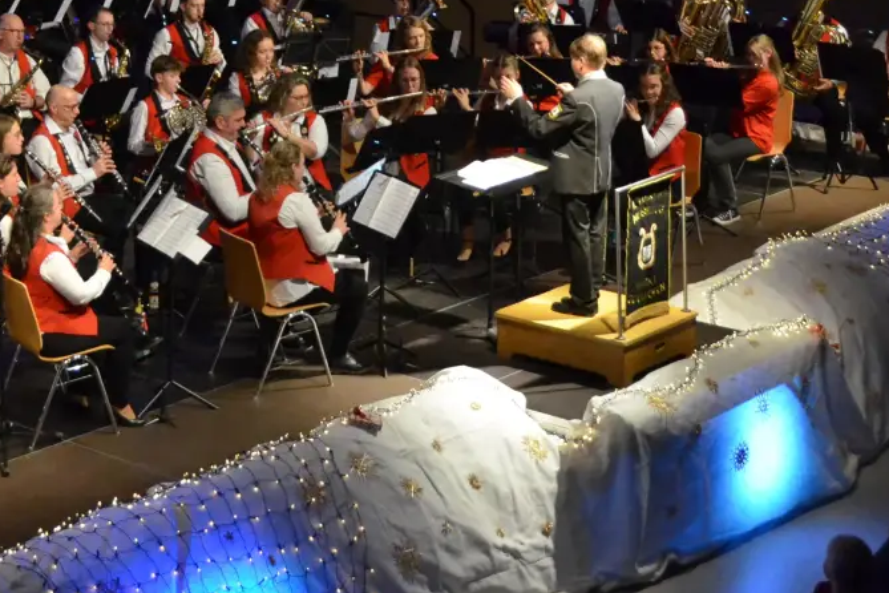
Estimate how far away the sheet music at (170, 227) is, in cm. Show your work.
Endpoints: (152, 213), (211, 250)
True size ≈ 28.7 cm
Apparent size = √((211 − 152)² + (250 − 213)²) = 70 px
Focal length ≈ 2140 px
Distance = focal length × true size ÷ apparent size = 2140 × 28.7 ÷ 70 = 877.4 cm
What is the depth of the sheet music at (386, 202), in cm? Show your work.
Endpoints: (399, 178), (372, 230)
True size ≈ 25.5 cm
Apparent size = √((399 − 372)² + (230 − 178)²) = 59 px
Distance = focal length × true size ÷ apparent size = 2140 × 25.5 ÷ 59 = 924.9 cm
